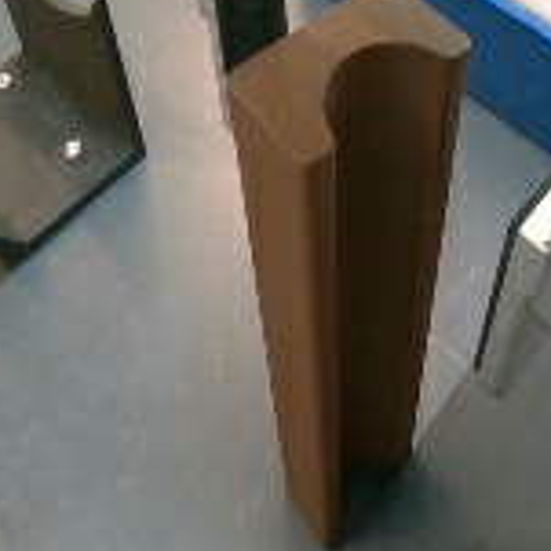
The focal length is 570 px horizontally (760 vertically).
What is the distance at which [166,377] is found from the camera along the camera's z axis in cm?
27.0

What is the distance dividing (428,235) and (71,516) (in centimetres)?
17.5

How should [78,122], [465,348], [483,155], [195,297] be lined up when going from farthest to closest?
[78,122] > [483,155] > [195,297] > [465,348]

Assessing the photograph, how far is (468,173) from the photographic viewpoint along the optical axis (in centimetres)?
31.7

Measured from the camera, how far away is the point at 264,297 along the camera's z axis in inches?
6.09

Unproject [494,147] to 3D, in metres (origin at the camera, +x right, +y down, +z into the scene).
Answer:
(0.128, -0.056, 0.325)

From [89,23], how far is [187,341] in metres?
0.130

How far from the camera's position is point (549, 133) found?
312 millimetres

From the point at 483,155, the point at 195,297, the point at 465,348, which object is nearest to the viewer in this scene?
the point at 465,348

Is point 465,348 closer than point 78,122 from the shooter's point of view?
Yes

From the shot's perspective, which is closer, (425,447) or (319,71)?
(319,71)

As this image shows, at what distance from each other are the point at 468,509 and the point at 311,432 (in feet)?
0.294

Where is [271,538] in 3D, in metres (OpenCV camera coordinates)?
(-0.001, 0.080, 0.226)

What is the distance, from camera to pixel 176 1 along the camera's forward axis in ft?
1.412

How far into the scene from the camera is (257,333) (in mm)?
276

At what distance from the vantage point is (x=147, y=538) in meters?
0.233

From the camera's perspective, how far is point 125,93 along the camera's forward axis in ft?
1.056

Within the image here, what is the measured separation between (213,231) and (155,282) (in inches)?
1.47

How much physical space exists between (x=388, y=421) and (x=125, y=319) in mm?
142

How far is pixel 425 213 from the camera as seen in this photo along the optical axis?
0.149 meters

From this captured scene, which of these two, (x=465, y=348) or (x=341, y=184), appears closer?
(x=341, y=184)

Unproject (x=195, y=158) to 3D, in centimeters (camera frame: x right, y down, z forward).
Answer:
(-4.6, -5.1, 34.3)

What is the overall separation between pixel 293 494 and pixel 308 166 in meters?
0.141
